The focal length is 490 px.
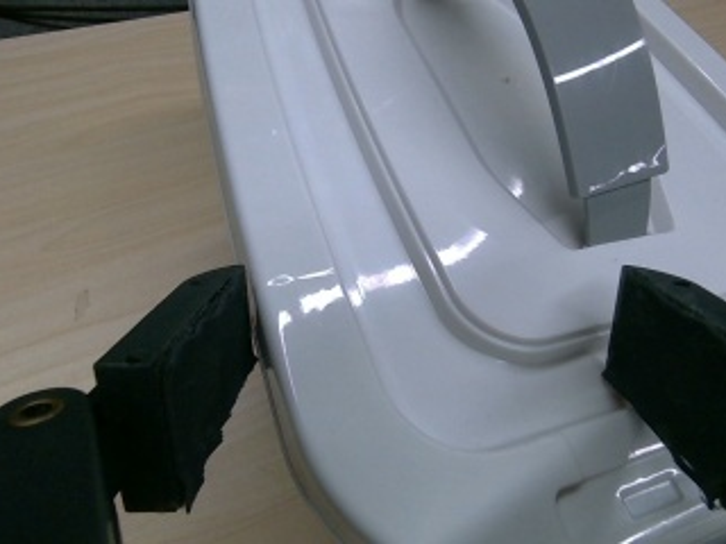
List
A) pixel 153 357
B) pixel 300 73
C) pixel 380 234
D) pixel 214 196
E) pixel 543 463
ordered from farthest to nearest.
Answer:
pixel 214 196, pixel 300 73, pixel 380 234, pixel 543 463, pixel 153 357

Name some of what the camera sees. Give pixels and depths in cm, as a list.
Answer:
- handle [600,103]: 12.0 cm

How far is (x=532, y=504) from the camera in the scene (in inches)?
3.35

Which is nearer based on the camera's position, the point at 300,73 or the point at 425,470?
the point at 425,470

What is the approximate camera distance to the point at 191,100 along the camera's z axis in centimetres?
31.8

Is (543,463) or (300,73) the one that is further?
(300,73)

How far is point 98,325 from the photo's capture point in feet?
0.753

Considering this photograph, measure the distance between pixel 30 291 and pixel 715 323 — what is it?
26.3cm

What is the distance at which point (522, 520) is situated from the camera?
8.4 centimetres

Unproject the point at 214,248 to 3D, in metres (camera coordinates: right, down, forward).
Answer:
(-0.077, -0.012, 0.260)

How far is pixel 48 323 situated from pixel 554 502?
0.226 meters

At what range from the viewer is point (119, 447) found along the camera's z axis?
6.9cm

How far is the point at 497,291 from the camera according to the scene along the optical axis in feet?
0.393

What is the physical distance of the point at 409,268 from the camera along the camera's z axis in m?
0.129

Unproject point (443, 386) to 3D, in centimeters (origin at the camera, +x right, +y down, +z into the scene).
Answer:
(1.7, 2.4, 10.2)

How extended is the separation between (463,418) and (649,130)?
3.53 inches

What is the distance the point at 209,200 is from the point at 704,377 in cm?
25.1

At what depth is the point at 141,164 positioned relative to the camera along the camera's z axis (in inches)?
11.22
